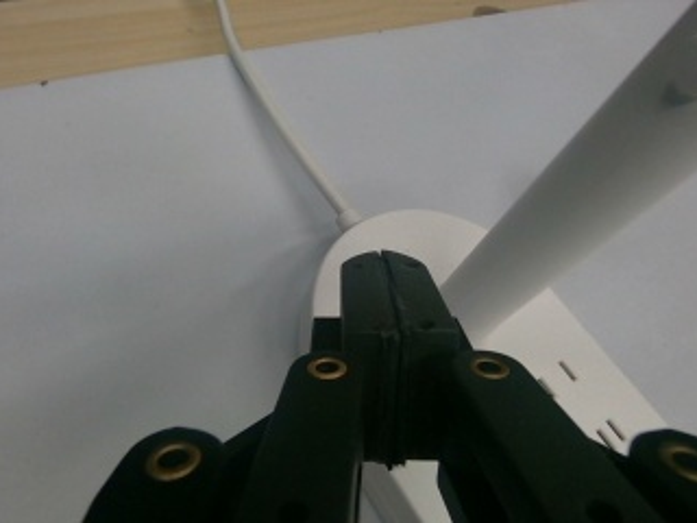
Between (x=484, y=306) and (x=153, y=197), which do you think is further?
(x=153, y=197)

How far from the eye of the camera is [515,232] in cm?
11.7

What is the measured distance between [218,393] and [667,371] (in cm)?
20.2

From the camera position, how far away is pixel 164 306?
17.5 cm

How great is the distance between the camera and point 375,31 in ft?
1.059

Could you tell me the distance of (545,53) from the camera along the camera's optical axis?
337 millimetres

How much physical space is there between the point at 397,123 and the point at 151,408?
18.7 cm

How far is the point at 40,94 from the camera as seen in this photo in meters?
0.207

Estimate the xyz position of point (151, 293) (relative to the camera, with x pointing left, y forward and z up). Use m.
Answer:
(0.074, 0.176, -0.012)

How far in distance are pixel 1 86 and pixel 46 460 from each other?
183 mm

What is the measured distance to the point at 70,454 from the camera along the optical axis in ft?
0.471

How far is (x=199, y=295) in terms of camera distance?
18.0cm

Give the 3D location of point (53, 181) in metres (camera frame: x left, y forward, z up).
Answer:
(0.120, 0.188, 0.032)

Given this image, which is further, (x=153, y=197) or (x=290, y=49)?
(x=290, y=49)

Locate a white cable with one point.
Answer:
(277,120)

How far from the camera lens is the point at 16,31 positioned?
245 mm

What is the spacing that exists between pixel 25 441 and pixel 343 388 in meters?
0.131

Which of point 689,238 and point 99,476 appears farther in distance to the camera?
point 689,238
